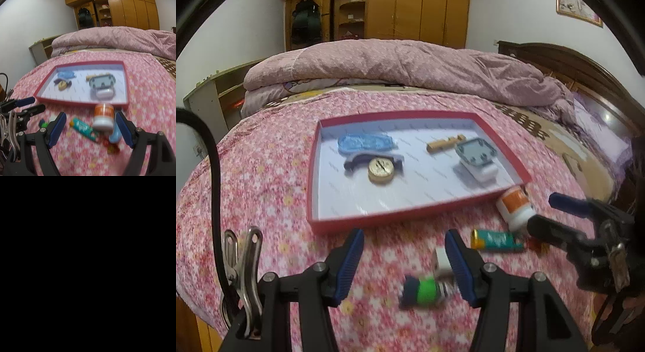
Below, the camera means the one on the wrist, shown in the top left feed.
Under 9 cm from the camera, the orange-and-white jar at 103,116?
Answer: no
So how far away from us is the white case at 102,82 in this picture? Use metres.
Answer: 0.212
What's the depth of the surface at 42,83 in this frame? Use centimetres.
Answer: 27.7
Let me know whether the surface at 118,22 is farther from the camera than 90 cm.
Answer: yes
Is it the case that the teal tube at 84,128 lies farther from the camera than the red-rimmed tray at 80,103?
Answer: no
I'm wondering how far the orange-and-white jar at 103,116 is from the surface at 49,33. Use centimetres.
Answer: 230.1
